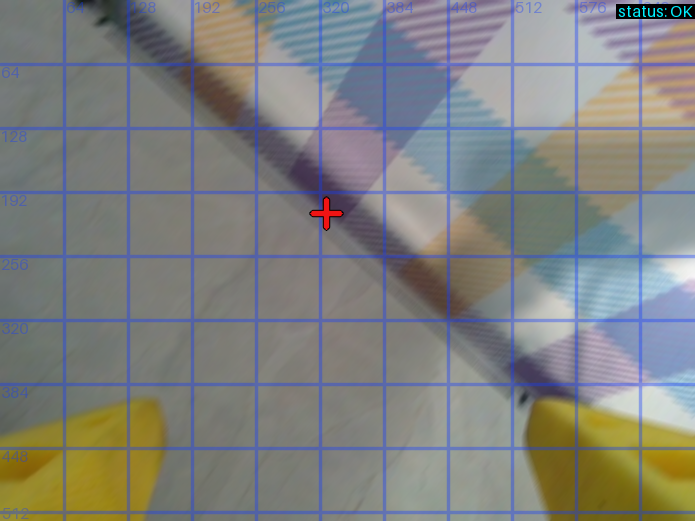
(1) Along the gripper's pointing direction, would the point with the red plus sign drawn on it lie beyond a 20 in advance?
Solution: No.
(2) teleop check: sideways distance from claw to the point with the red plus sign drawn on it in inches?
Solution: left by 0.7
